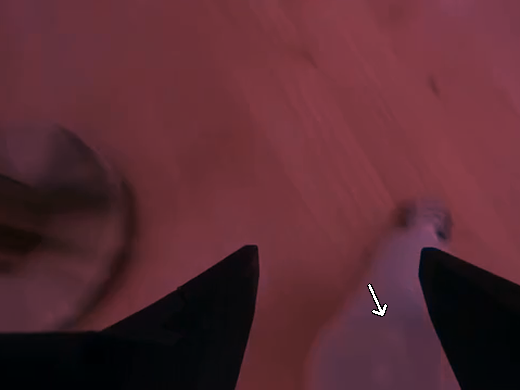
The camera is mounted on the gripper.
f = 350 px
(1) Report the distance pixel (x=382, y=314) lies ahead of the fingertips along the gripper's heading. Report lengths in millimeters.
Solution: Roughly 29 mm.
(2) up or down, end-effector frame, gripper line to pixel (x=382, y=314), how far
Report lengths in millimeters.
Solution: Offset is 46 mm down.
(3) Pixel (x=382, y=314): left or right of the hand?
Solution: Right, judging by the image.
